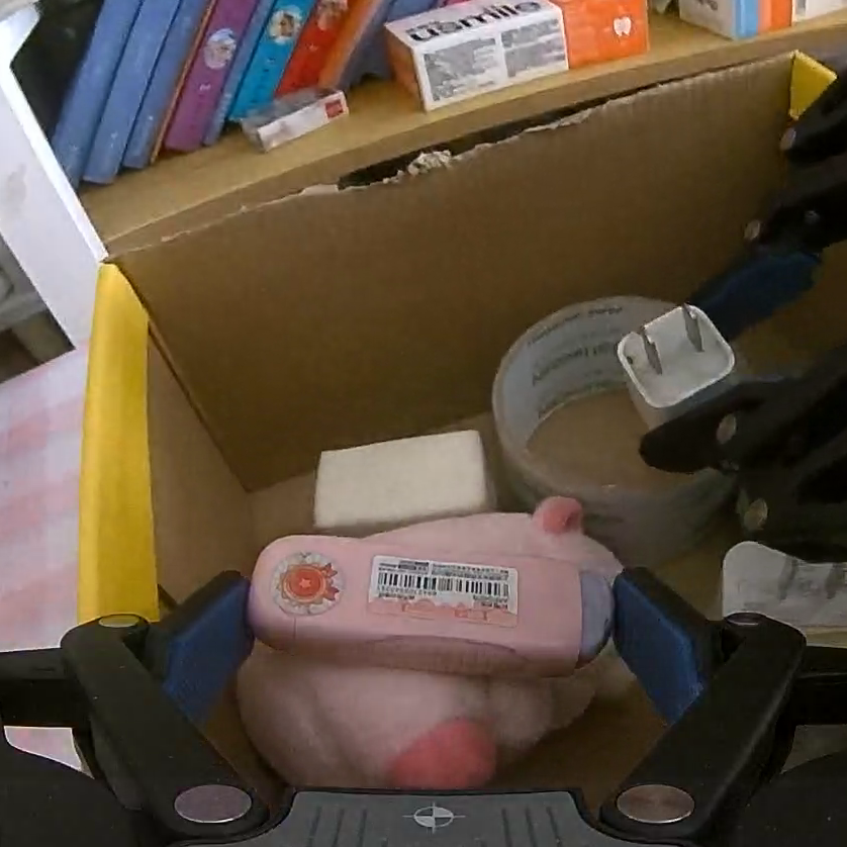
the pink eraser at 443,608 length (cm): 7.0
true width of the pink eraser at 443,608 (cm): 2.4
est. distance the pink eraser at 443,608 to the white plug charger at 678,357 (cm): 9.6
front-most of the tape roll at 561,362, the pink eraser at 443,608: pink eraser
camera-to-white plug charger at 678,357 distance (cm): 19.1
